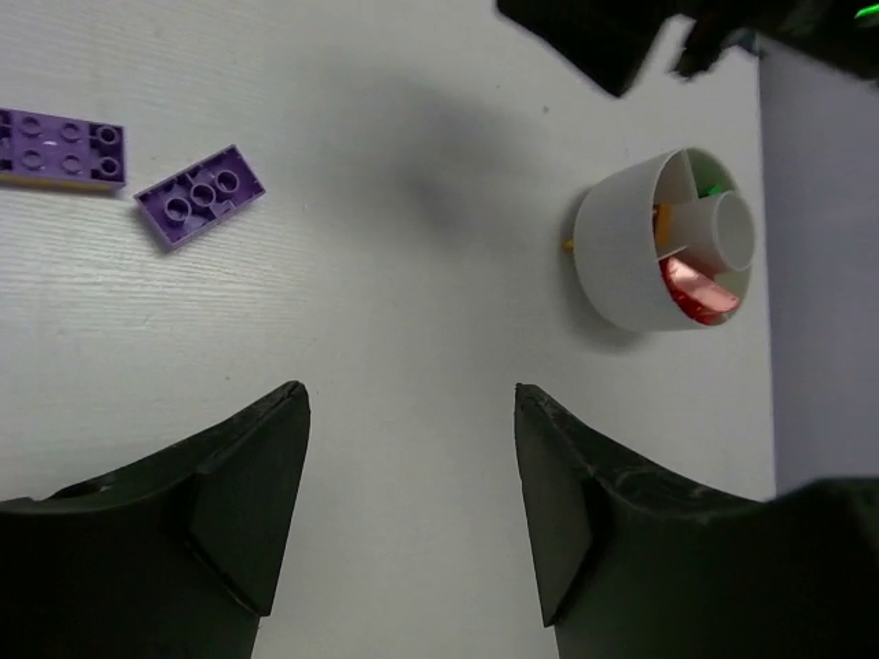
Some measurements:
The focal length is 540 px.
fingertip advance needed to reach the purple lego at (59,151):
15.4 cm
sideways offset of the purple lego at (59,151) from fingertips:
17.8 cm to the left
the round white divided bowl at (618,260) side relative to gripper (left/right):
right
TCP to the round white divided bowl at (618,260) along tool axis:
23.0 cm
